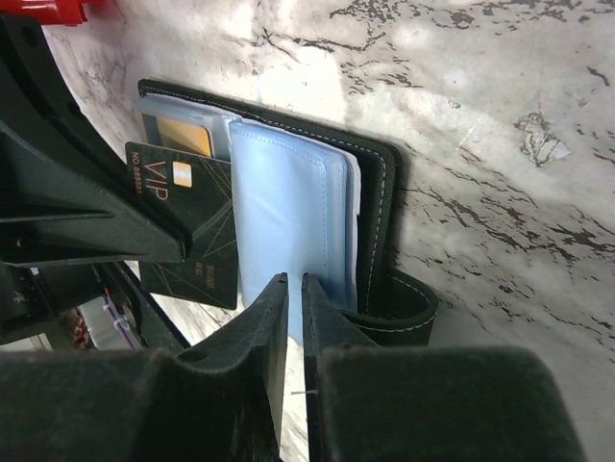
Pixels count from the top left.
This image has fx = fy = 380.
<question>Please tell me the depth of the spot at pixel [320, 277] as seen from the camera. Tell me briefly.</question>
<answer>The depth of the spot at pixel [320, 277] is 0.139m.</answer>
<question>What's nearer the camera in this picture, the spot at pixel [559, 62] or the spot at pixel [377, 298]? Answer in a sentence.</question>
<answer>Of the spot at pixel [559, 62] and the spot at pixel [377, 298], the shallower in depth is the spot at pixel [559, 62].</answer>
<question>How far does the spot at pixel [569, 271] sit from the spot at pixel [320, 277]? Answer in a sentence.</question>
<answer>The Euclidean distance from the spot at pixel [320, 277] to the spot at pixel [569, 271] measures 0.078m.</answer>
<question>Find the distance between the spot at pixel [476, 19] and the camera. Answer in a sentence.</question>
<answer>As far as I can tell, the spot at pixel [476, 19] is 0.081m from the camera.</answer>
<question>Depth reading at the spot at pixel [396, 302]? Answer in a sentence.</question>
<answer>In camera coordinates, the spot at pixel [396, 302] has a depth of 0.124m.</answer>
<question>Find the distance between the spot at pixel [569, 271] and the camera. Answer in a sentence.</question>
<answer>The distance between the lens and the spot at pixel [569, 271] is 0.086m.</answer>
